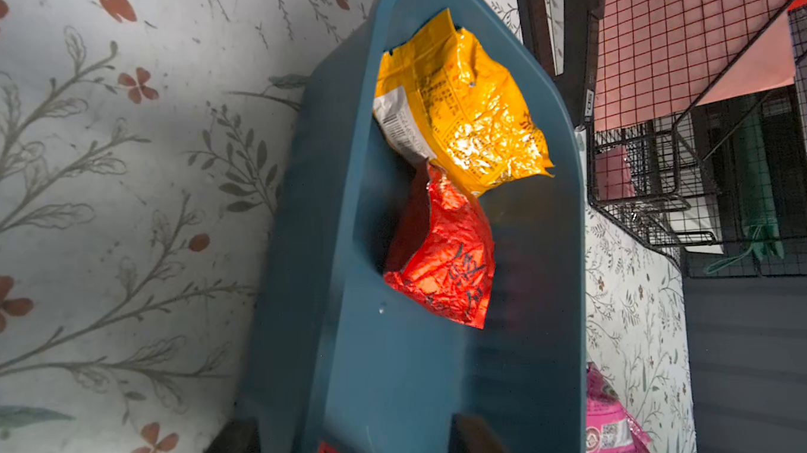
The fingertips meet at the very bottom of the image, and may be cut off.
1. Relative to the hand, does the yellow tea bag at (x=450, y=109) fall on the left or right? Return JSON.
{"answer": "right"}
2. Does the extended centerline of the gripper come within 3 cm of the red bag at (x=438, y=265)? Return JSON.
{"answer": false}
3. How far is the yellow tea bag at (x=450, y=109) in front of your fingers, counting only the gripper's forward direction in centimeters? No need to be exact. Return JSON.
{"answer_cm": 12}
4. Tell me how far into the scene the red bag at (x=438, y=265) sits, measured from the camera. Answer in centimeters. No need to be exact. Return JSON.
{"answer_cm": 18}
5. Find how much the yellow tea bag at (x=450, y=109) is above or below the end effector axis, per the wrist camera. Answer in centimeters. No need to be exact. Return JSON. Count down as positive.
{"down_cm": -5}
